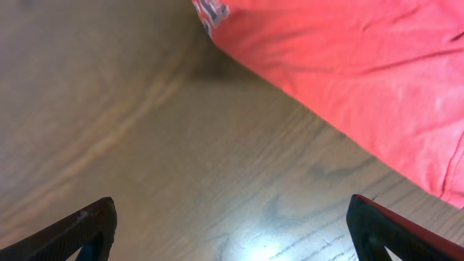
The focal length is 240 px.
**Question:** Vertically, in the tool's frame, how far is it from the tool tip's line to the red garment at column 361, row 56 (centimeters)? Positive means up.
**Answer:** 3.6

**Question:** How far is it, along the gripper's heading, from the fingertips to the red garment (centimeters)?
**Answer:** 20.2

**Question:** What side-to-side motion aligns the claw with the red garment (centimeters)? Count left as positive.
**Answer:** -14.7

